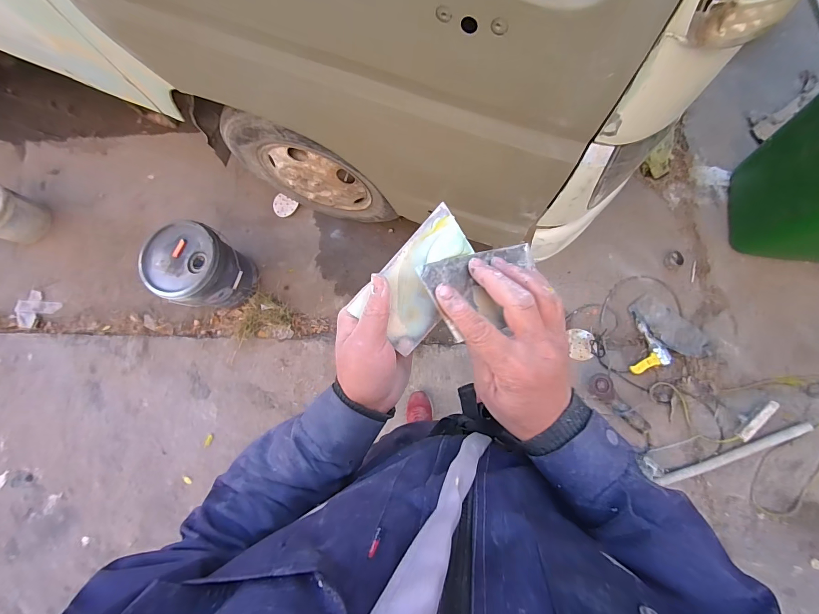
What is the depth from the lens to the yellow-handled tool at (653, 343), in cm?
139.0
